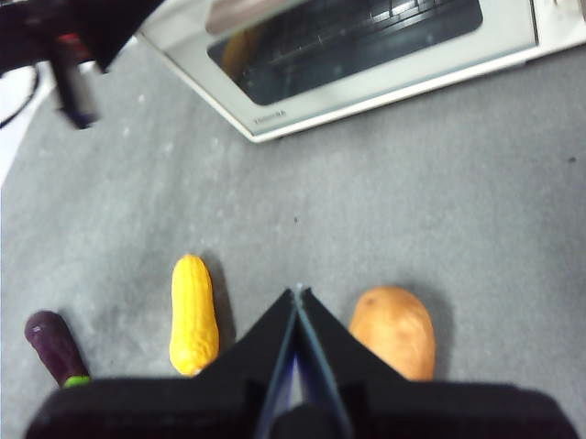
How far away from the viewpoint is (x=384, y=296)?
29.9cm

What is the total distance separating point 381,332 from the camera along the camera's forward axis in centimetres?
28.0

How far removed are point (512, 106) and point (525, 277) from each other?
0.15 metres

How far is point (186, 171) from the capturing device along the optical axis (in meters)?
0.57

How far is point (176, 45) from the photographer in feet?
1.17

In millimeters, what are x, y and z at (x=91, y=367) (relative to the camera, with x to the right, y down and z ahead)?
(-242, 177, 504)

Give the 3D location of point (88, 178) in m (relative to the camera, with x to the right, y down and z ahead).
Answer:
(-0.343, -0.069, 0.704)

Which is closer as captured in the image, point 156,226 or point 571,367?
point 571,367

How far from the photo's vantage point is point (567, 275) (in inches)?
11.18

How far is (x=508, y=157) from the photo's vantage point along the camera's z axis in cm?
34.0

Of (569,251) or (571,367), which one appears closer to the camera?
(571,367)

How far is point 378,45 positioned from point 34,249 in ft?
2.11

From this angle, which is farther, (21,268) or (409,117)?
(21,268)

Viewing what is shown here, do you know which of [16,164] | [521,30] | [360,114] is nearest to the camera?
[521,30]

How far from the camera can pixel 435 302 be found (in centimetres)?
32.3

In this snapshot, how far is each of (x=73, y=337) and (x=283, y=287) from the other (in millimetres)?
321

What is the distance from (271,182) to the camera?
0.47 m

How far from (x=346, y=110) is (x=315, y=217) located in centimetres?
11.2

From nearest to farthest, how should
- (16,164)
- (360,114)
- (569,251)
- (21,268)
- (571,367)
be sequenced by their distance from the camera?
(571,367) → (569,251) → (360,114) → (21,268) → (16,164)

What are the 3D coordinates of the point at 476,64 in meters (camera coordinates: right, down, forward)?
(0.156, -0.132, 0.351)

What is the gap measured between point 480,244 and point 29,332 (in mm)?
540

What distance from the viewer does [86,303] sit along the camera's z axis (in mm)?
562

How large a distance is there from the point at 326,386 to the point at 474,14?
0.33m
